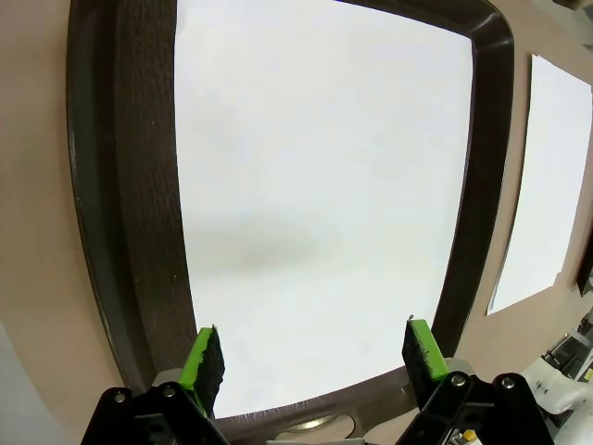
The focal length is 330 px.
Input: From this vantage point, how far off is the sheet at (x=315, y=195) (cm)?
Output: It's 20.1cm away.
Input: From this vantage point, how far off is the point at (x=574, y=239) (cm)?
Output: It's 42.8cm away.
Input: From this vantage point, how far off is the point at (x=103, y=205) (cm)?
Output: It's 14.8cm away.
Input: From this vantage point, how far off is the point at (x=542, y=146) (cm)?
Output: It's 29.2cm away.
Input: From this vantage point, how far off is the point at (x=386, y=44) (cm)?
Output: It's 18.0cm away.
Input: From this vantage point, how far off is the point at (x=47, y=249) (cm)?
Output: It's 14.9cm away.
